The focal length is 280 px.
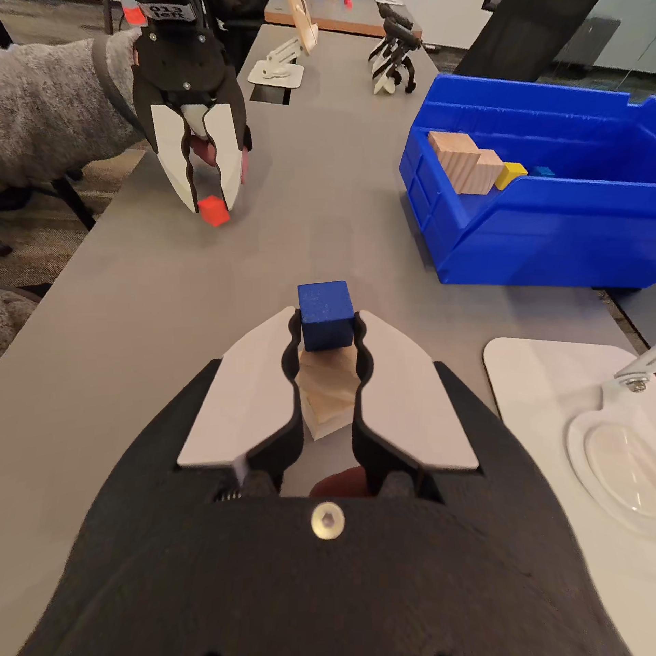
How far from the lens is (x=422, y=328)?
0.900 feet

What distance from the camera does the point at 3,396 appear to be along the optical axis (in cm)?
20.3

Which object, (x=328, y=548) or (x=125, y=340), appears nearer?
(x=328, y=548)

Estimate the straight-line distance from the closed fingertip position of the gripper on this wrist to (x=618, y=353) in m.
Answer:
0.32

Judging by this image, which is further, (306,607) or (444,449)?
(444,449)

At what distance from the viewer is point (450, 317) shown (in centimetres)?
28.6

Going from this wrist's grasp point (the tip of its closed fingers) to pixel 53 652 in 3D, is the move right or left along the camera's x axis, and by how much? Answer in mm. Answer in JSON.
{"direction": "left", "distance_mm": 40}

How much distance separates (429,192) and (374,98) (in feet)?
2.84

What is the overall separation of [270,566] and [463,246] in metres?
0.27

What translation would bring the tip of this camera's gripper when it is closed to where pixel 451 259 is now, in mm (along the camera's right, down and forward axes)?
(120, -59, 124)

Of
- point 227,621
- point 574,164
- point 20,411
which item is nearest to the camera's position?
point 227,621

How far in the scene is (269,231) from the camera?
33.1 cm

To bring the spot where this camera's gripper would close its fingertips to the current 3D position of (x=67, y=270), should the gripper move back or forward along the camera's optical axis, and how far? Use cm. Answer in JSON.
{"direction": "forward", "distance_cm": 12.6}

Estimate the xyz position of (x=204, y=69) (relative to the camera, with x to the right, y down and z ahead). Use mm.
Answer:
(-113, -236, 251)

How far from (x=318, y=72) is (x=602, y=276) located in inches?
45.74

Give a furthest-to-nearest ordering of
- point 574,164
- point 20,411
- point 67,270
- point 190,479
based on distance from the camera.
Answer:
point 574,164 > point 67,270 > point 20,411 > point 190,479

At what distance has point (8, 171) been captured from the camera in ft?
0.99

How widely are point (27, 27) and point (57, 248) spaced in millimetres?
3358

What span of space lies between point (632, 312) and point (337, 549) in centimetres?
44.2

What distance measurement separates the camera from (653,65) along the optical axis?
11.740ft

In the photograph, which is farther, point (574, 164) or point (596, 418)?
point (574, 164)

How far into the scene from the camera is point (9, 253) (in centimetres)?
127.0

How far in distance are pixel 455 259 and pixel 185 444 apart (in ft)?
0.90

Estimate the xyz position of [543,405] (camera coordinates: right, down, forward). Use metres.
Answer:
(0.186, 0.067, 0.238)

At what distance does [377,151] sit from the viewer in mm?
466

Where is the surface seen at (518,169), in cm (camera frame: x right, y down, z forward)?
(24.8, -20.6, 35.8)

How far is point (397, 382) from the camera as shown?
0.09m
